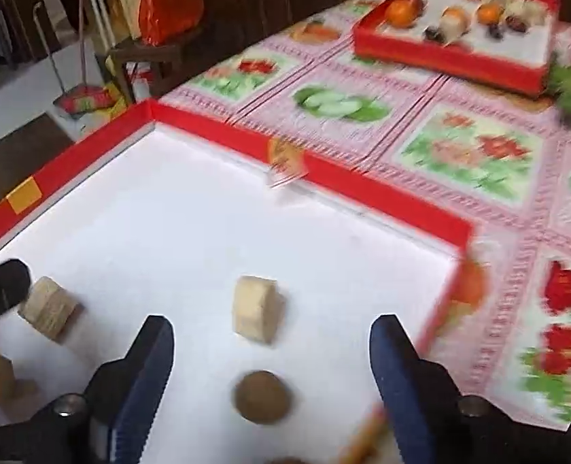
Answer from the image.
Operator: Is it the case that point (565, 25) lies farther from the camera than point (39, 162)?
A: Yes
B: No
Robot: B
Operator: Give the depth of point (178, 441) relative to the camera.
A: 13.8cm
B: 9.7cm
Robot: A
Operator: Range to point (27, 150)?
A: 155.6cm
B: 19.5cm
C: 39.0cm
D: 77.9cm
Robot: D
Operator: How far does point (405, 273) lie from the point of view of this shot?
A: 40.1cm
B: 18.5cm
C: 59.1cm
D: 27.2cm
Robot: B
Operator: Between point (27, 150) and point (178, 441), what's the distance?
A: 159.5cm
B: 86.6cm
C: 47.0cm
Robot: B
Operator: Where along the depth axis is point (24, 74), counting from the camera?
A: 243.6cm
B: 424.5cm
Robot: A
